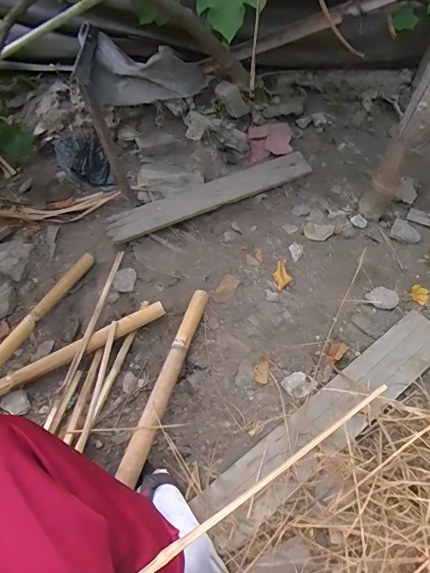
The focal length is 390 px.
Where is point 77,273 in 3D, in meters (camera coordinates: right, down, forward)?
(-0.354, -0.034, 1.003)

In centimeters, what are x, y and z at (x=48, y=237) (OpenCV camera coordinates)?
(-47.0, -13.9, 110.1)

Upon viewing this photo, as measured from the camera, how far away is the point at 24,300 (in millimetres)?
1023

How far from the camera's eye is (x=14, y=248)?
105.3 centimetres

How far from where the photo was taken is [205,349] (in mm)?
897

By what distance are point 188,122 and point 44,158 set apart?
0.476 m

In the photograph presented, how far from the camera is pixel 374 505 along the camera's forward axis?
0.650 m

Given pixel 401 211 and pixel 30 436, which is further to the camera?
pixel 401 211

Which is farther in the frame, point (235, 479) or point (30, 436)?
point (235, 479)

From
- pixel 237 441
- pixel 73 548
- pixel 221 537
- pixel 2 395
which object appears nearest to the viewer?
pixel 73 548

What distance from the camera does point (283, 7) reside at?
100.7 centimetres

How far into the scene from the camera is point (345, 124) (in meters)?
1.182

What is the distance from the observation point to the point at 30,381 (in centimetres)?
89.4

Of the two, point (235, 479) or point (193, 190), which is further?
point (193, 190)

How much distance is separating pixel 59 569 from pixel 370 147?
3.927ft

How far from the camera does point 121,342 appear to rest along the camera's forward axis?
91.0cm

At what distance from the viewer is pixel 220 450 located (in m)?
0.776

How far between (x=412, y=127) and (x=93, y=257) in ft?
2.645

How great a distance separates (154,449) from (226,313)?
0.339 meters

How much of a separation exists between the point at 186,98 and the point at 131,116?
0.591 ft

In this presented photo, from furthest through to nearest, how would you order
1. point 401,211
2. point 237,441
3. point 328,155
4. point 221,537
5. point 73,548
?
point 328,155 → point 401,211 → point 237,441 → point 221,537 → point 73,548

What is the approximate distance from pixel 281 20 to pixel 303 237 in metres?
0.581

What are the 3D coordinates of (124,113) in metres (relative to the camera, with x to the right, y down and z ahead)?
(-0.283, -0.540, 1.216)
